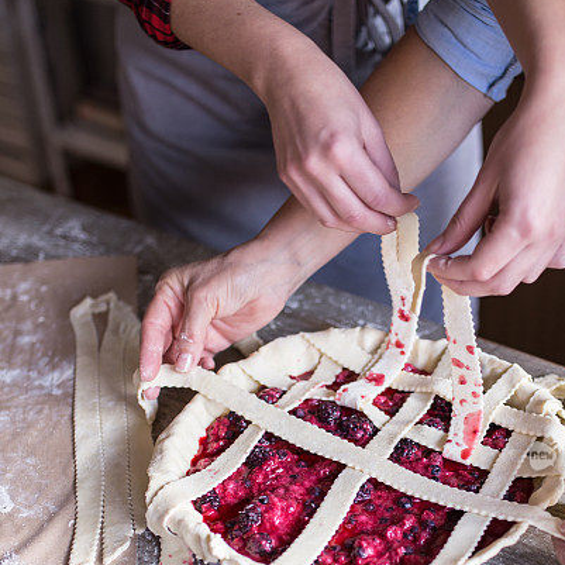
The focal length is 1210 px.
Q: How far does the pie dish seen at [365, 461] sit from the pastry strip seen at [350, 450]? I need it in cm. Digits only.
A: 1.5
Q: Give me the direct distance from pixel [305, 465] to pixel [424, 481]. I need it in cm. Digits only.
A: 8.2
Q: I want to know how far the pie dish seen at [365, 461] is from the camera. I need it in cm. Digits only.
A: 76.0
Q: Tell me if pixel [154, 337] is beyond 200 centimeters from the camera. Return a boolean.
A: false
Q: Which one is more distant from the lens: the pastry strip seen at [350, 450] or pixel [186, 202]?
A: pixel [186, 202]
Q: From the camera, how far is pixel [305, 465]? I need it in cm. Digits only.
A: 77.5
